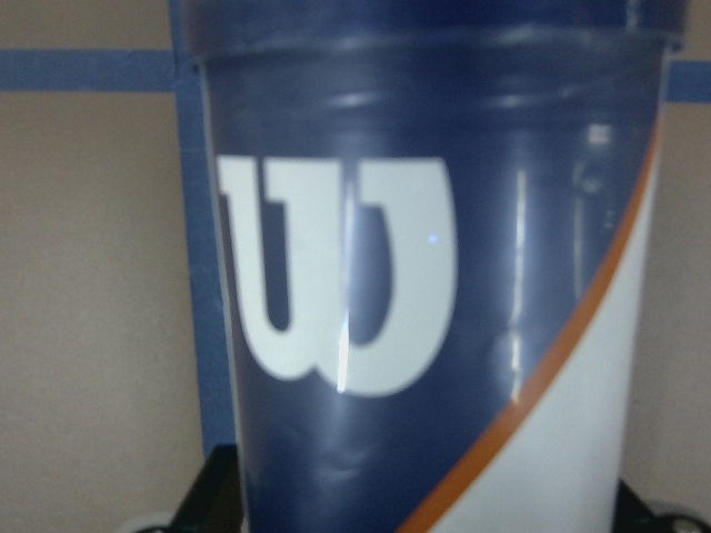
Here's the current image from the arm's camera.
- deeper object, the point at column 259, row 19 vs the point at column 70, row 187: point at column 70, row 187
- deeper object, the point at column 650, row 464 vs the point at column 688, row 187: point at column 650, row 464
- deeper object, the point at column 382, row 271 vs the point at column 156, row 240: point at column 156, row 240
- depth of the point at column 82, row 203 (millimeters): 138
